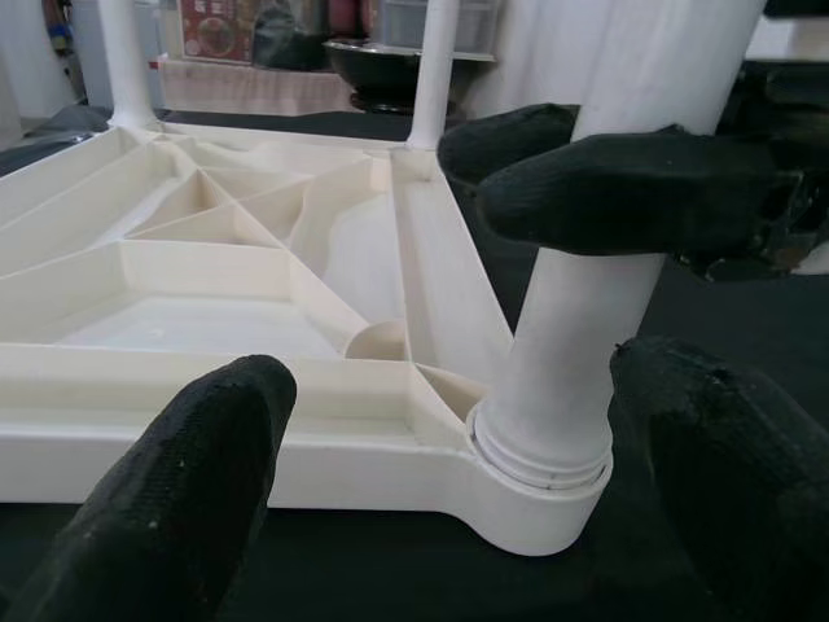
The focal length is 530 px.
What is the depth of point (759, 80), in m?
0.12
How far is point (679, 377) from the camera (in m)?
0.08
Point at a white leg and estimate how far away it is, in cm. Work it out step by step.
Pixel: (124, 61)
Endpoints: (107, 66), (144, 62)
Size in pixels = √((144 − 107)² + (66 − 62)²) = 37 px
Physical size ≈ 3.6 cm
Distance = focal length × physical size / size in pixels = 530 × 3.6 / 37 = 51.6 cm
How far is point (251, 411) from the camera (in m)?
0.08
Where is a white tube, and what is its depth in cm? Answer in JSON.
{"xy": [438, 31], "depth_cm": 57.0}
